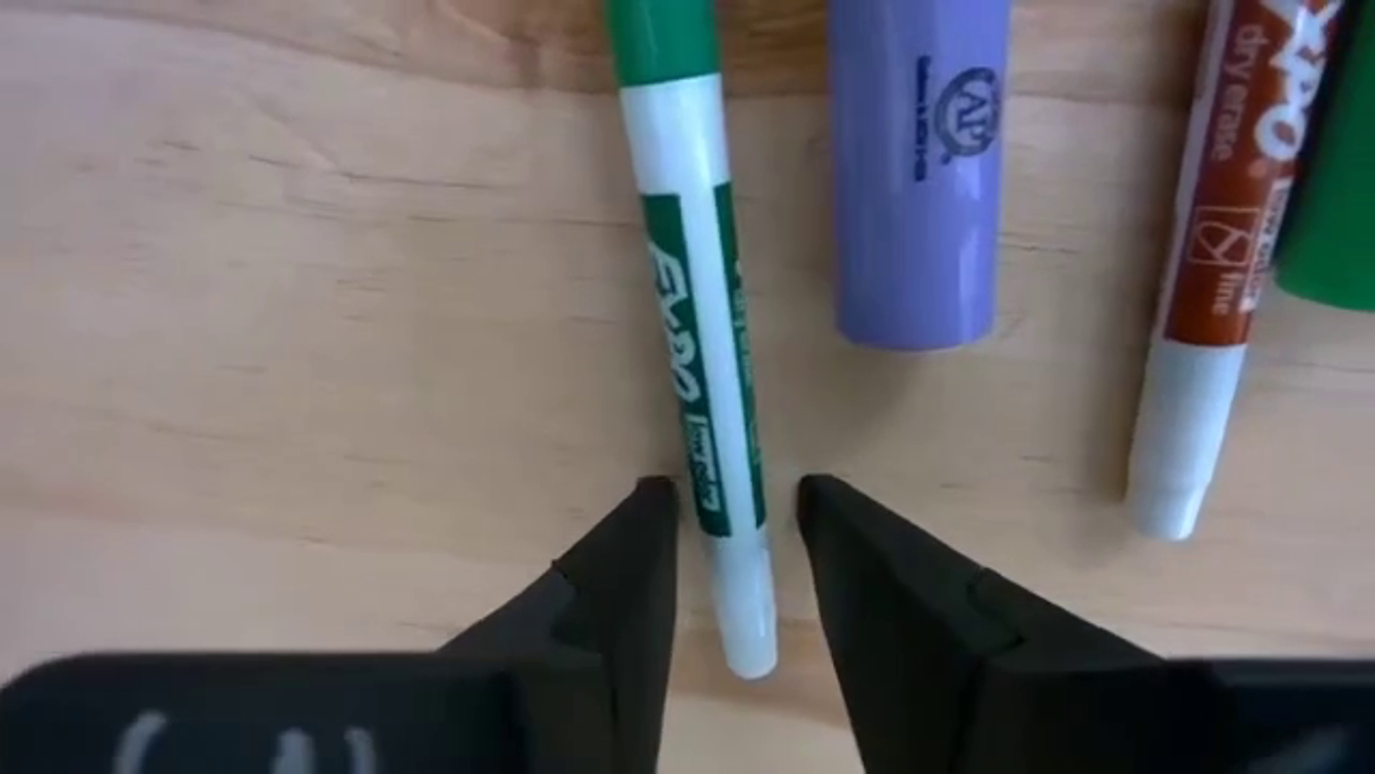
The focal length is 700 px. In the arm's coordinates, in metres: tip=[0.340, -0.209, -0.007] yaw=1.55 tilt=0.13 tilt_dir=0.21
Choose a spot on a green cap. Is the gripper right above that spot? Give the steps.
Green cap: at (1324, 271)
Spot straight below the gripper: (756, 515)
Gap right in the picture ≈ 0.062 m
Gap up in the picture ≈ 0.043 m
Picture right, in the arm's axes = (cos(yaw), sin(yaw)) = (cos(1.55), sin(1.55)) = (0.021, 1.000)
Picture up, in the arm's axes = (-sin(yaw), cos(yaw)) = (-1.000, 0.021)
Move = gap right · picture right + gap up · picture up = 0.062 · (0.021, 1.000) + 0.043 · (-1.000, 0.021) = (-0.042, 0.063) m
Target = tip + move = (0.340, -0.209) + (-0.042, 0.063) = (0.298, -0.146) m
Distance to move = √((-0.042)² + 0.063²) = 0.076 m
Lined up (within 0.02 m)? 0.076 ≥ 0.02, so no
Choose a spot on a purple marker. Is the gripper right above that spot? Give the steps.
Purple marker: at (918, 50)
Spot straight below the gripper: (756, 515)
Gap right in the picture ≈ 0.011 m
Gap up in the picture ≈ 0.066 m
Picture right, in the arm's axes = (cos(yaw), sin(yaw)) = (cos(1.55), sin(1.55)) = (0.021, 1.000)
Picture up, in the arm's axes = (-sin(yaw), cos(yaw)) = (-1.000, 0.021)
Move = gap right · picture right + gap up · picture up = 0.011 · (0.021, 1.000) + 0.066 · (-1.000, 0.021) = (-0.066, 0.012) m
Target = tip + move = (0.340, -0.209) + (-0.066, 0.012) = (0.274, -0.197) m
Distance to move = √((-0.066)² + 0.012²) = 0.067 m
Lined up (within 0.02 m)? 0.067 ≥ 0.02, so no
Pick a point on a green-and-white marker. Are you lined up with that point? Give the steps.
Green-and-white marker: at (675, 130)
Spot straight below the gripper: (756, 515)
Gap right in the picture ≈ -0.011 m
Gap up in the picture ≈ 0.059 m
Picture right, in the arm's axes = (cos(yaw), sin(yaw)) = (cos(1.55), sin(1.55)) = (0.021, 1.000)
Picture up, in the arm's axes = (-sin(yaw), cos(yaw)) = (-1.000, 0.021)
Move = gap right · picture right + gap up · picture up = -0.011 · (0.021, 1.000) + 0.059 · (-1.000, 0.021) = (-0.059, -0.010) m
Target = tip + move = (0.340, -0.209) + (-0.059, -0.010) = (0.281, -0.219) m
Distance to move = √((-0.059)² + (-0.010)²) = 0.060 m
Lined up (within 0.02 m)? 0.060 ≥ 0.02, so no
